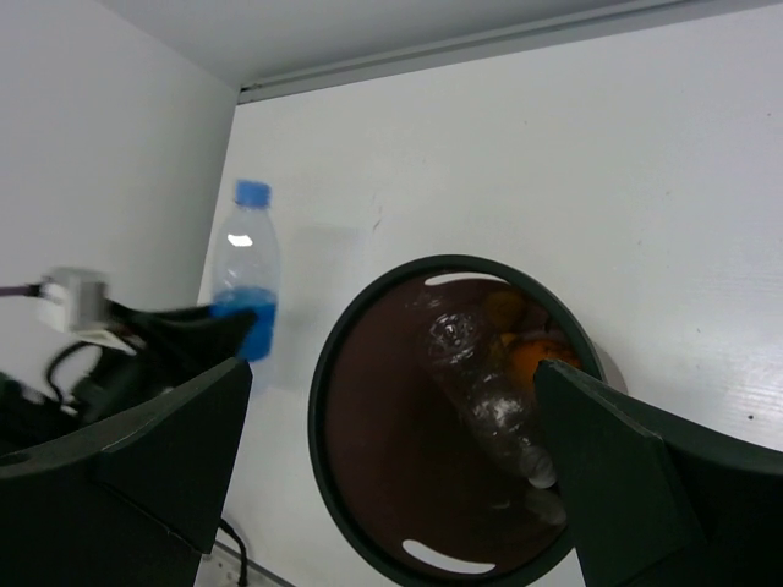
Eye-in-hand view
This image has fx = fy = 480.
To center on the bottle at x=246, y=268, the arm must translate left.
Along the tool axis, the bottle at x=246, y=268 sits beyond the tool tip by 26.0 cm.
